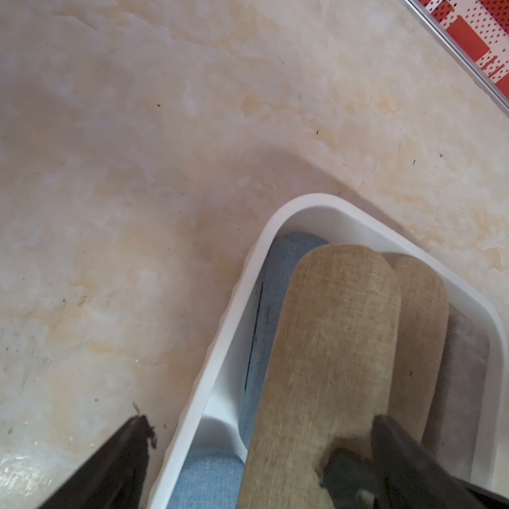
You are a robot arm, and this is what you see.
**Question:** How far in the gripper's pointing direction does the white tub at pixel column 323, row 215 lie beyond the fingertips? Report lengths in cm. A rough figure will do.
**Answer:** 14 cm.

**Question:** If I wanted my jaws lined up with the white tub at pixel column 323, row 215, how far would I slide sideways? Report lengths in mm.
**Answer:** Right by 46 mm.

